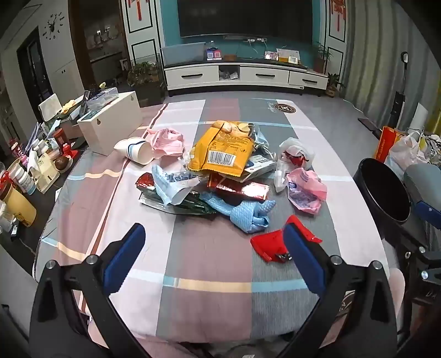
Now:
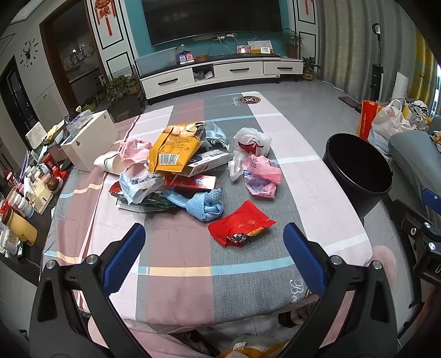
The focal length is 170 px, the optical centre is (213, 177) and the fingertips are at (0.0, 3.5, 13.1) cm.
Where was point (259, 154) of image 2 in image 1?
[305, 168]
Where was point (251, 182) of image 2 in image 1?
[295, 196]
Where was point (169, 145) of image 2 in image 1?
[221, 142]
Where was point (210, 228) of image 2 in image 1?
[254, 241]
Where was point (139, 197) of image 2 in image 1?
[179, 197]
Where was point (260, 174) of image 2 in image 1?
[310, 189]
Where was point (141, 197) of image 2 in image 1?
[182, 197]
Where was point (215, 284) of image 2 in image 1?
[254, 301]
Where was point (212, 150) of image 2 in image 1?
[256, 155]
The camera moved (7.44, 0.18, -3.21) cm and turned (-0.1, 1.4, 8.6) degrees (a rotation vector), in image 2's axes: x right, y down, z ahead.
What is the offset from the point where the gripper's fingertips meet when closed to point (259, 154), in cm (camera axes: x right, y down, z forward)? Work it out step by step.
Same point in image 1: (305, 168)
Lens distortion: too large to triangulate
Depth by eye ≈ 34.7 cm
Right of the camera ≈ 9.6 cm
Down from the camera ≈ -4.8 cm
From the fingertips = (right, down, depth) - fingertips = (9.6, -4.8, 34.7) - (0.0, 3.5, 13.1) = (9.6, -8.3, 21.6) cm
Between the fingers? no
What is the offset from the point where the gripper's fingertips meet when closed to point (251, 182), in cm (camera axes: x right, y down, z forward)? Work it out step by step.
Same point in image 1: (295, 196)
Lens distortion: too large to triangulate
Depth by eye ≈ 32.0 cm
Right of the camera = (x - centre x) × depth / focal length = (251 - 213) × 32.0 / 170 = 7.2 cm
Down from the camera = (y - centre y) × depth / focal length = (182 - 177) × 32.0 / 170 = 0.9 cm
From the fingertips = (right, down, depth) - fingertips = (7.2, 0.9, 32.0) - (0.0, 3.5, 13.1) = (7.2, -2.6, 18.9) cm
Between the fingers? no
